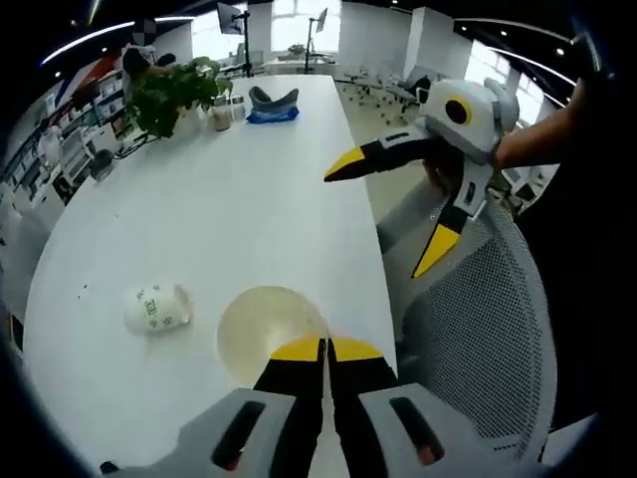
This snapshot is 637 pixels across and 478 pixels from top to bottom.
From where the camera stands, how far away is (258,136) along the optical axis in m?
0.55

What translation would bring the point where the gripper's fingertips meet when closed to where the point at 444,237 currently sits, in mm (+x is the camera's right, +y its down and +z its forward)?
(98, -51, 22)

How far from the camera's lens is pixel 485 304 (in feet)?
0.61

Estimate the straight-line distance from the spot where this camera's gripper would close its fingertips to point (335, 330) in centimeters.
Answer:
14.2

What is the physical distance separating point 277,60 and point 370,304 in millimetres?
4256

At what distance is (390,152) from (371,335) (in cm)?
21.8

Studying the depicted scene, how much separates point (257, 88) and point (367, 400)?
829mm

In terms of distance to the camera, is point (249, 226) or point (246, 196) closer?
point (249, 226)

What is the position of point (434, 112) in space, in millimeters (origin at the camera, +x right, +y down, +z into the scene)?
(105, -119, 153)

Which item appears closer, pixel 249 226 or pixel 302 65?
pixel 249 226

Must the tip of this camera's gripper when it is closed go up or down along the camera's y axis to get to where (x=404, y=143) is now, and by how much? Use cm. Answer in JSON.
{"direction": "up", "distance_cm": 14.9}

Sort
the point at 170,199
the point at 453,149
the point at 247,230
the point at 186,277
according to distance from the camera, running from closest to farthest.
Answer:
the point at 453,149
the point at 186,277
the point at 247,230
the point at 170,199

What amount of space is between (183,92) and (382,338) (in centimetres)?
76.4

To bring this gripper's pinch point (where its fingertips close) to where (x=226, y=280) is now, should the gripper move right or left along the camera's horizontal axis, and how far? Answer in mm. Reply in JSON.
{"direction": "left", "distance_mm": 137}

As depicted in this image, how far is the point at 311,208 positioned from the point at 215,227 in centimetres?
17.5

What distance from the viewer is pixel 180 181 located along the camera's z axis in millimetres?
412

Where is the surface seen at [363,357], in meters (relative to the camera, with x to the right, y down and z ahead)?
(0.018, 0.053, 0.083)

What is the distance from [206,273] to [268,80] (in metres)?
1.54

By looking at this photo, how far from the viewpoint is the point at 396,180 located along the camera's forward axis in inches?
73.33

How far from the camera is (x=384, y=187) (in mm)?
1786

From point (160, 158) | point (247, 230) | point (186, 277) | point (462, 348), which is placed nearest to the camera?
point (462, 348)

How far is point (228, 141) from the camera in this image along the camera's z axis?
0.53 meters

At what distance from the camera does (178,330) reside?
0.22 metres

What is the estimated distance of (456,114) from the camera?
13.0 cm

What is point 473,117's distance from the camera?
0.386 feet

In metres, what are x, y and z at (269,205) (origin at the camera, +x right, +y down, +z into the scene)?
(-0.098, -0.059, 0.373)

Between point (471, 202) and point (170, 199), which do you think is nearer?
point (471, 202)
